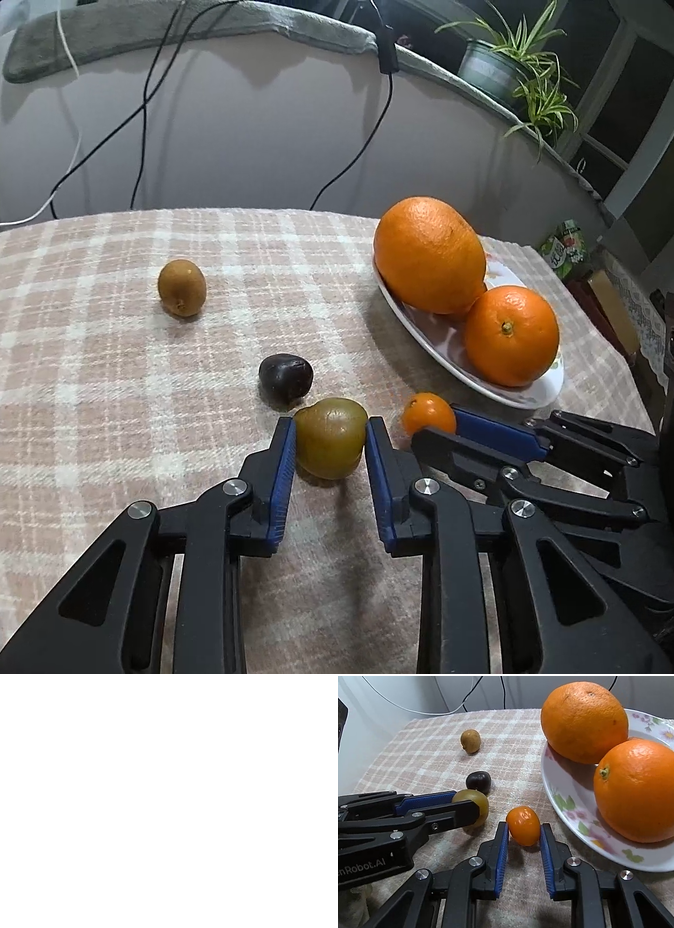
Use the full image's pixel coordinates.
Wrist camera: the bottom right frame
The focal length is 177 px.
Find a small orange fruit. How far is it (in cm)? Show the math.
Location: (523, 822)
Edges: (518, 806), (531, 846)
Size in the image = √((531 − 518)² + (846 − 806)²) = 42 px
Actual size ≈ 3.0 cm
Depth = focal length × actual size / size in the image = 177 × 3.0 / 42 = 12.6 cm
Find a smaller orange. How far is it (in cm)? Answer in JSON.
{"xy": [645, 790], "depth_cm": 6.9}
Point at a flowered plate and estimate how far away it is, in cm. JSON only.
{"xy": [649, 860], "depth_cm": 7.6}
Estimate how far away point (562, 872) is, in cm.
7.2
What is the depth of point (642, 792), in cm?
7.0
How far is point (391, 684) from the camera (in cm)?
29.5
